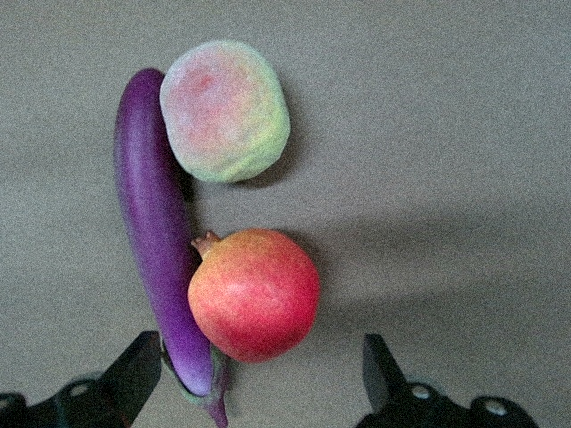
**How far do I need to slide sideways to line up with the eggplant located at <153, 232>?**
Left by 7 centimetres

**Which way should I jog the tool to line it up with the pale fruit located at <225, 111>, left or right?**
Left

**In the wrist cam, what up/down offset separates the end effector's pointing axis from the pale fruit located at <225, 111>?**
Up by 11 centimetres

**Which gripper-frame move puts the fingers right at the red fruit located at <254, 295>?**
Left by 1 centimetre / up by 2 centimetres / forward by 2 centimetres

